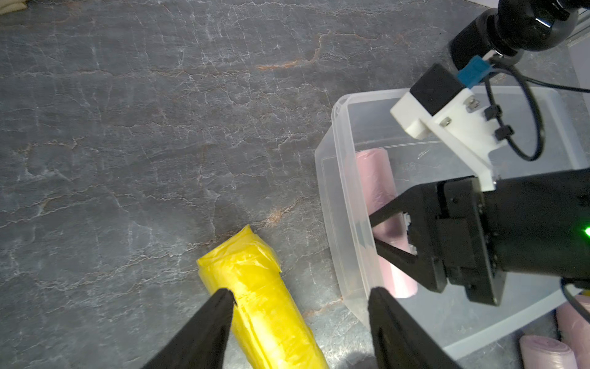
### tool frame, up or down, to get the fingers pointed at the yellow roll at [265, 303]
down

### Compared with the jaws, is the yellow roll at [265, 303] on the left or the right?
left

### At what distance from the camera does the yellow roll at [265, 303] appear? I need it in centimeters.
~16.4 cm

